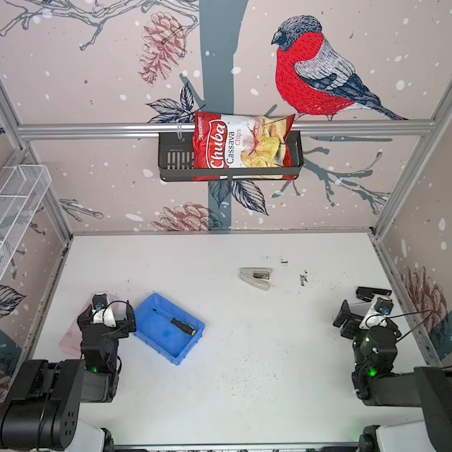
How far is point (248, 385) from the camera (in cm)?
87.1
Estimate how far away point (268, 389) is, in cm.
86.8
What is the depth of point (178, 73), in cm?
86.4
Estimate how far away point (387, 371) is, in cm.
71.5
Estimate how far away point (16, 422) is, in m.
0.440
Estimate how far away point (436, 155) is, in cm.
98.0
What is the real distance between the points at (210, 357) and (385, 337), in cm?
44.8
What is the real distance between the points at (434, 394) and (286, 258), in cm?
71.6
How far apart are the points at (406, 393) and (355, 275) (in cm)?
59.4
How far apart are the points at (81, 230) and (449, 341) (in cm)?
126.9
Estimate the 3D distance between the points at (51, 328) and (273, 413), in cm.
68.7
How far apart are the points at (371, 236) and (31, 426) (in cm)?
121.9
